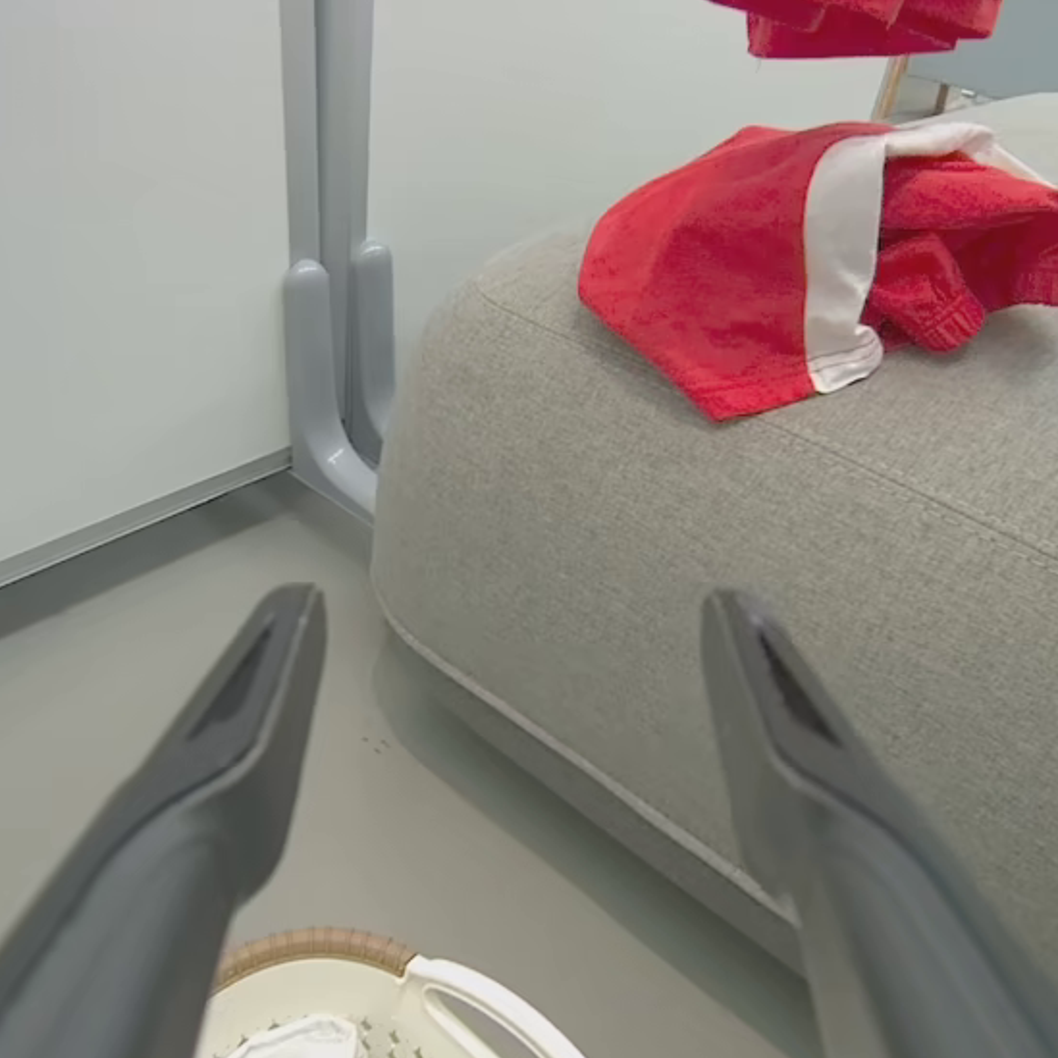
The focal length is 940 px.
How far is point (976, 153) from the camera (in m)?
0.379
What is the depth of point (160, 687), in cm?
70.9
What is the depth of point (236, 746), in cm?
9.2
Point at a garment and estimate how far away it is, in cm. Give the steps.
Position in the image: (831, 243)
Edges: (603, 320), (1038, 179)
Size in the image = sqrt((1038 - 603)^2 + (320 - 179)^2) = 457 px
Physical size ≈ 18.3 cm
Depth = focal length * physical size / size in the image = 940 * 18.3 / 457 = 37.6 cm
